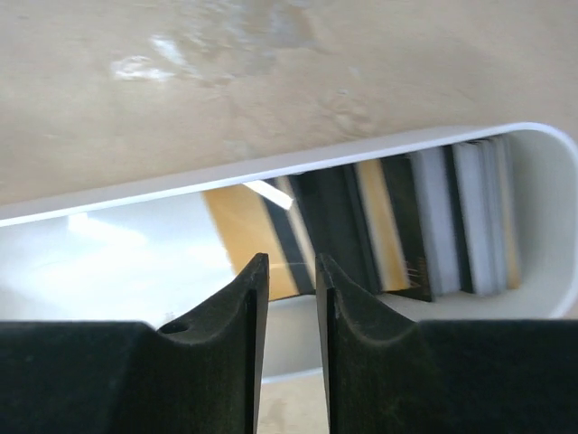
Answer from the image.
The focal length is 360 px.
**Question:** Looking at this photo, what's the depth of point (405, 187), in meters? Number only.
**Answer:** 0.186

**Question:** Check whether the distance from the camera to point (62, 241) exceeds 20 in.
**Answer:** no

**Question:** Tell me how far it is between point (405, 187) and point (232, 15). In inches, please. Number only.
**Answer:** 5.4

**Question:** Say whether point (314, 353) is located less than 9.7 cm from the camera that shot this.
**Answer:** no

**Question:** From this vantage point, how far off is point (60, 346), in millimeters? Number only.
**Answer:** 33

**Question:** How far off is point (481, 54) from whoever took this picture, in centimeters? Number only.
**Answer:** 21.1

